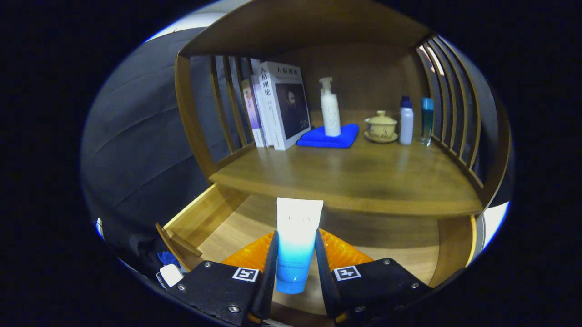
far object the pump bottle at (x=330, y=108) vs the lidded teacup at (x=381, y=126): the pump bottle
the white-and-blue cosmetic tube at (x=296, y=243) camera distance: 13 cm
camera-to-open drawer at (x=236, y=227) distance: 31 cm
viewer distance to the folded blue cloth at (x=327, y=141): 36 cm
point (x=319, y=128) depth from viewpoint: 46 cm
